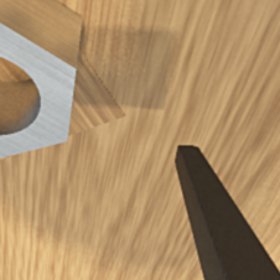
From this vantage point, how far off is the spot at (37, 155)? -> 0.137 m
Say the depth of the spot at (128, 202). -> 0.157 m
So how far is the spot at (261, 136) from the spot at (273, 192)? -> 0.028 m
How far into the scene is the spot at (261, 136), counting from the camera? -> 0.133 m
